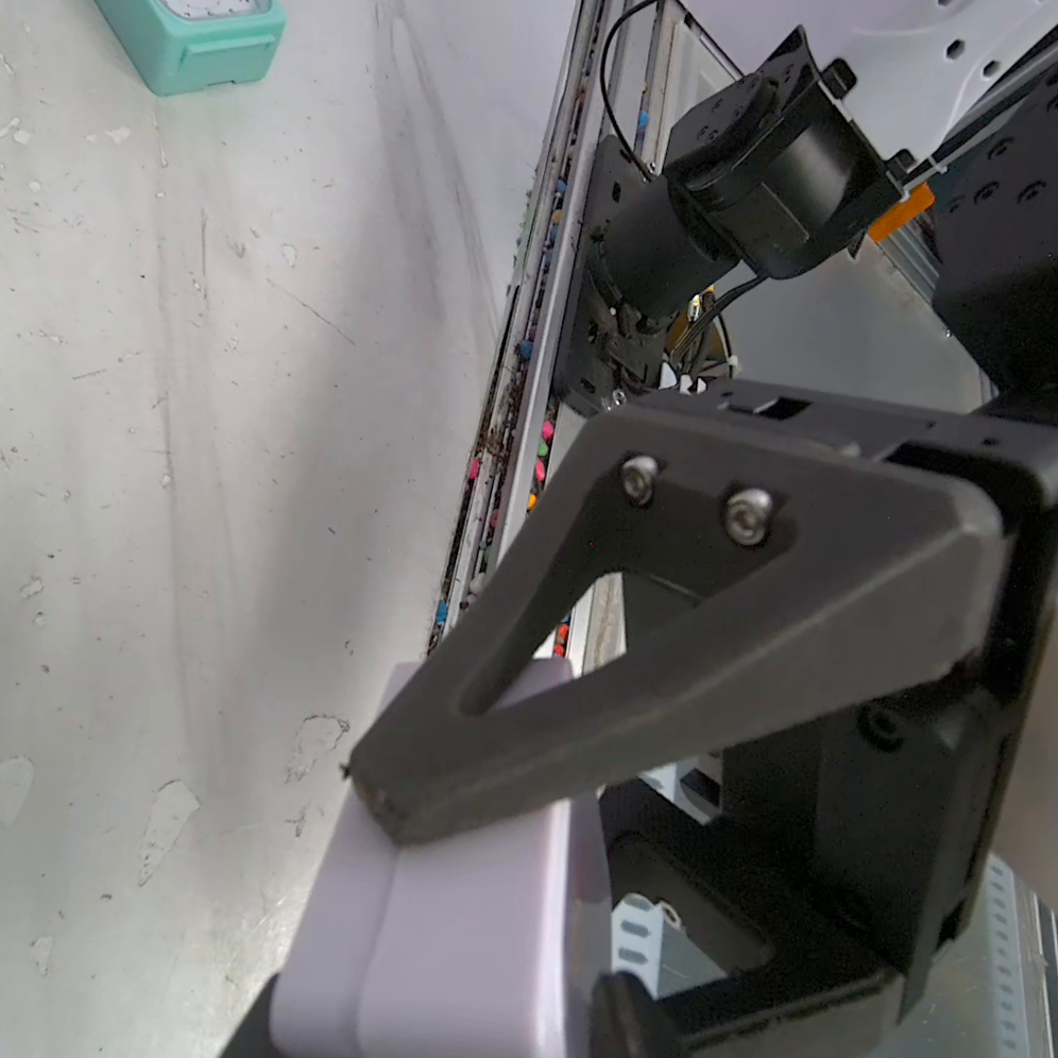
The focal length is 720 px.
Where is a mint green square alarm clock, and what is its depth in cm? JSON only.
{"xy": [200, 30], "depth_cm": 28.4}
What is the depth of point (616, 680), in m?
0.087
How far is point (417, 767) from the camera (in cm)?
8.5
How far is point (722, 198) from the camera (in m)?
0.332
